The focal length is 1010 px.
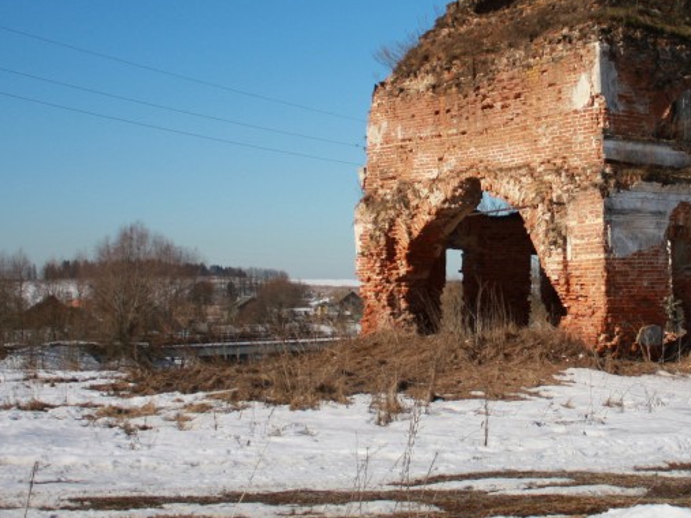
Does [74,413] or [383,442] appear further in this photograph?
[74,413]

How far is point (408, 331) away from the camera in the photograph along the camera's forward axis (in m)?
15.9

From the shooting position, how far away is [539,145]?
45.7 feet

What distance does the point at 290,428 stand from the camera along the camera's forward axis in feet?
28.5

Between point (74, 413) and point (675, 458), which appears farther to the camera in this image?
point (74, 413)

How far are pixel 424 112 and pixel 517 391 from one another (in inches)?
261

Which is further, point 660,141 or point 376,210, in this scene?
point 376,210

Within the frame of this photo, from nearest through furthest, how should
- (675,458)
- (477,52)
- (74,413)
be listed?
(675,458) → (74,413) → (477,52)

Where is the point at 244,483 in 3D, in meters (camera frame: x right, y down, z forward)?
(-0.61, 1.40, 6.69)

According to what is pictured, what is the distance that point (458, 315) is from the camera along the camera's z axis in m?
15.7

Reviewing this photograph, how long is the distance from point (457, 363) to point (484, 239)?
710 centimetres

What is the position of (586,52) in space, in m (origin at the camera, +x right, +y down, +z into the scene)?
(3.24, -2.78, 13.19)

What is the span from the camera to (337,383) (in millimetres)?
10481

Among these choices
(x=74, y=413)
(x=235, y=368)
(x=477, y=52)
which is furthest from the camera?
(x=477, y=52)

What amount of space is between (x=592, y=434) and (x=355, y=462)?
222cm

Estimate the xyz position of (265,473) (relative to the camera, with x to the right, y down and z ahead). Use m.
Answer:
(-0.51, 1.42, 7.06)

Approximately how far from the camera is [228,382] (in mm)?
11420

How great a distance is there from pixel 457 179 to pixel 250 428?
741cm

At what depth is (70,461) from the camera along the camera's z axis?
7553mm

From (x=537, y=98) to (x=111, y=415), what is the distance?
739 cm

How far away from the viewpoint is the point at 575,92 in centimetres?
1336

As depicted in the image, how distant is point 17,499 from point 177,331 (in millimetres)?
21451

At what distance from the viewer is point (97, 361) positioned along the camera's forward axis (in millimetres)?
18091
